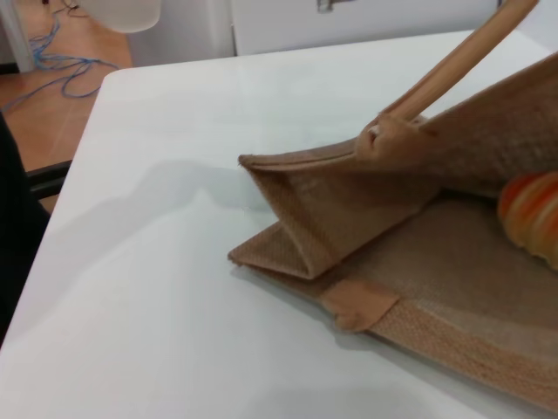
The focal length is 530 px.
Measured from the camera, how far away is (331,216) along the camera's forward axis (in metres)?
0.34

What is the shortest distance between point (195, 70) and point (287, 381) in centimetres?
50.9

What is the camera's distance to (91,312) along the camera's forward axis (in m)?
0.35

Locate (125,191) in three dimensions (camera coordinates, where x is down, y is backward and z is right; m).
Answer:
(-0.017, -0.462, -0.139)

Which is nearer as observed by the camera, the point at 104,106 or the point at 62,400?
the point at 62,400

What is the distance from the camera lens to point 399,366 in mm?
295

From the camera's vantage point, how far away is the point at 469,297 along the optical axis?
1.023ft

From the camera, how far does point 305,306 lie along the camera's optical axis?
1.102 feet

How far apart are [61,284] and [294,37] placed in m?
0.53

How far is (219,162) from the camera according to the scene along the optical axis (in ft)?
1.62

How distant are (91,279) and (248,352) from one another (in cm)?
13.4

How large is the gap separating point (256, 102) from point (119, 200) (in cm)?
21.9

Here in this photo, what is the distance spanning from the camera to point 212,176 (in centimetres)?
47.4

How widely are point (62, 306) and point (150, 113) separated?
11.58 inches

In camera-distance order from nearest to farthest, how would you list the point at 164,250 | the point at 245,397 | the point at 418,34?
the point at 245,397 → the point at 164,250 → the point at 418,34

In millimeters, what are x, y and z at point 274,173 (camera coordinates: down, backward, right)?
(-23, -324, -7)

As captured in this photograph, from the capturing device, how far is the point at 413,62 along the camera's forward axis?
68.0 cm

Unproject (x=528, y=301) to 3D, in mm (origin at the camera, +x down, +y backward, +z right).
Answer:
(52, -305, 140)

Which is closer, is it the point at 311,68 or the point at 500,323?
the point at 500,323

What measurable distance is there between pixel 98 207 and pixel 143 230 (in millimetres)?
59

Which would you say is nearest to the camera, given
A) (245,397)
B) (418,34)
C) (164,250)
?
(245,397)

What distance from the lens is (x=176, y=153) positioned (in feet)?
1.69
